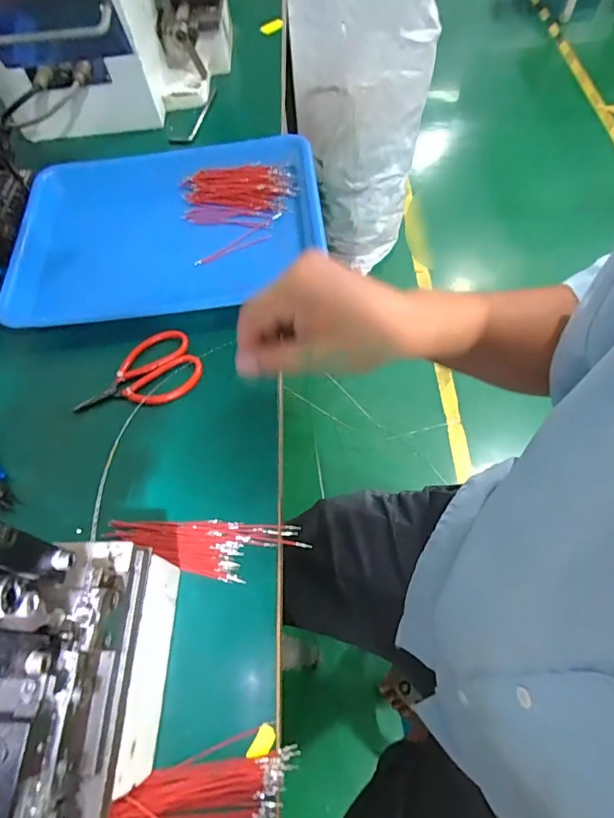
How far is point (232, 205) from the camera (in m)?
0.53
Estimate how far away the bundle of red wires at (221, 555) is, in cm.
35.2
